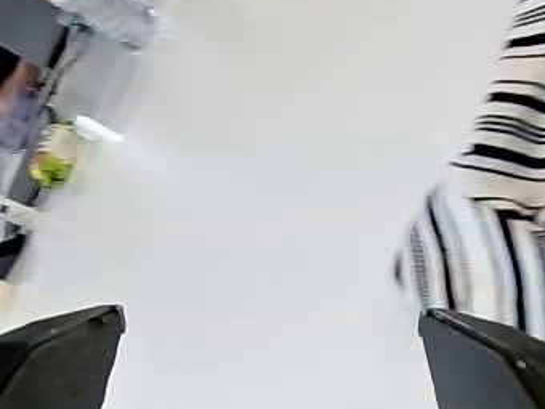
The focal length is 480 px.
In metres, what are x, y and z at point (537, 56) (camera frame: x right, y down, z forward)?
(0.101, -0.055, 0.196)

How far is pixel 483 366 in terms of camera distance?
7.0cm

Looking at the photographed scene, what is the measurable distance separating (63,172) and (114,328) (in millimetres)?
766

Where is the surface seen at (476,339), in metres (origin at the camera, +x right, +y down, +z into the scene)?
(0.033, 0.021, 0.074)

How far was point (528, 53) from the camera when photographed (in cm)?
20.0

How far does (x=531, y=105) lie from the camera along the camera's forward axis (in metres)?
0.187

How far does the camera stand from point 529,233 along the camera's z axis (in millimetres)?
162

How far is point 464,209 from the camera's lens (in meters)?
0.184

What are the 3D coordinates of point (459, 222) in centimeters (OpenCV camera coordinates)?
(7.0, 0.7, 18.2)

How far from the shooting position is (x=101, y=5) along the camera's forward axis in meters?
0.668

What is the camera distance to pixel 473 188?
0.185 m

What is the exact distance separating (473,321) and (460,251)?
102 mm

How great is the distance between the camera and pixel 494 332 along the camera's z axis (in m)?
0.073

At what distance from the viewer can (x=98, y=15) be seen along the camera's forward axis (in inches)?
26.44
